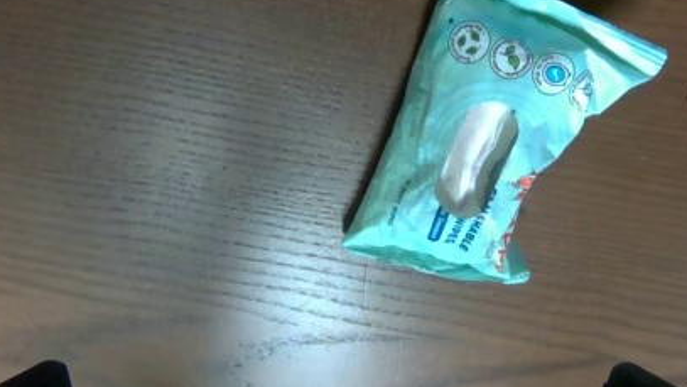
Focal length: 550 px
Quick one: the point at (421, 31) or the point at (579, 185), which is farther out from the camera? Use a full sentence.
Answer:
Of the point at (579, 185) and the point at (421, 31), the more remote from the camera is the point at (579, 185).
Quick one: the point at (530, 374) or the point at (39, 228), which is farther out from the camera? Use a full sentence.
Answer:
Of the point at (39, 228) and the point at (530, 374), the more remote from the camera is the point at (530, 374).
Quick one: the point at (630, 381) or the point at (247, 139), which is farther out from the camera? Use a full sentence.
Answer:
Of the point at (247, 139) and the point at (630, 381), the more remote from the camera is the point at (247, 139).
